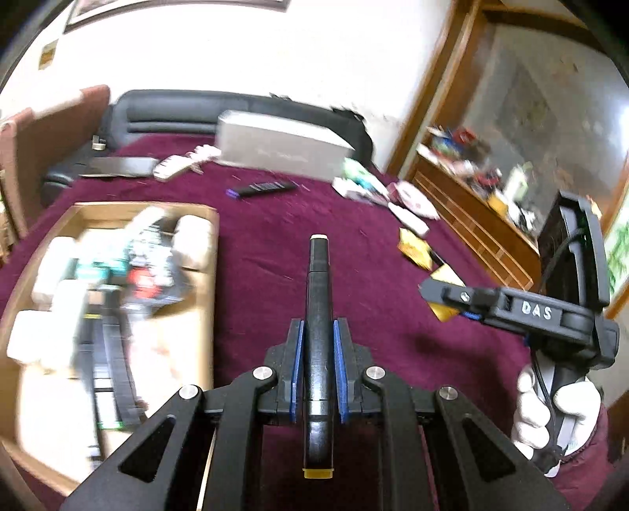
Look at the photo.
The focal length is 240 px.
Along the optical axis, what's the offset from the black marker at 317,315 to pixel 242,78? In mm, please. No need to be exact.
Answer: About 1063 mm
Not the pixel distance, the real one: how far is the black marker at 317,315 from pixel 183,299? In mm, please. No need to be exact.
Answer: About 151 mm
What's the camera-distance offset of pixel 289,142 beyond pixel 203,215? In mm, please. No need to be exact.
Answer: About 194 mm
